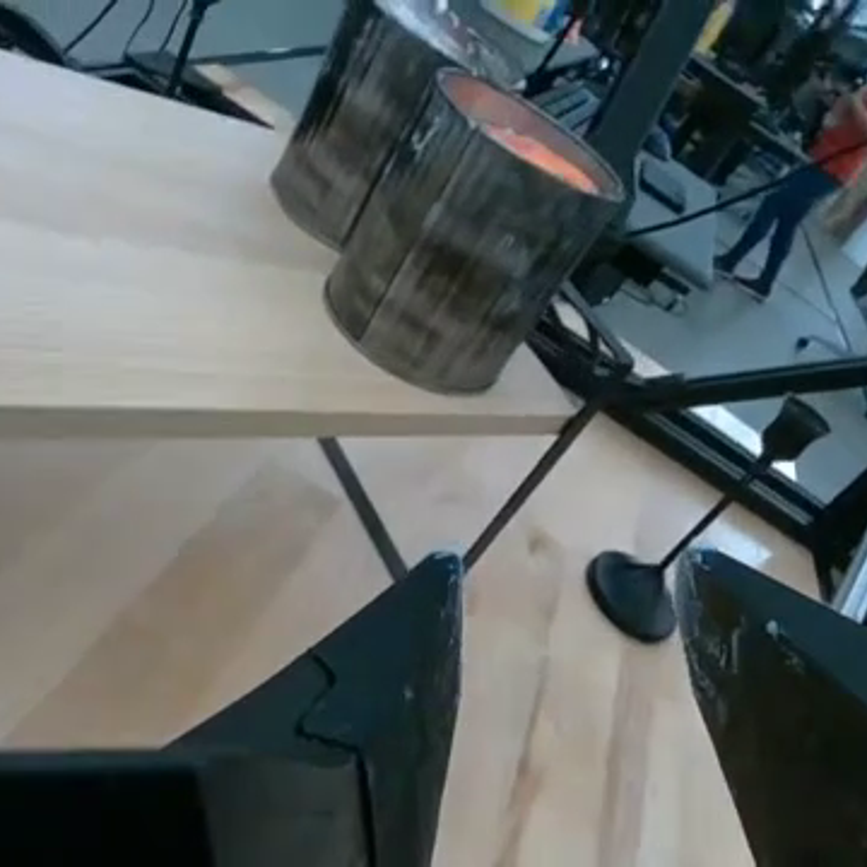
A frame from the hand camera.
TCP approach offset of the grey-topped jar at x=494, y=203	6.1 inches.
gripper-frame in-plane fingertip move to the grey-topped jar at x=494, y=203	Left: 0.4 inches; up: 1.7 inches.
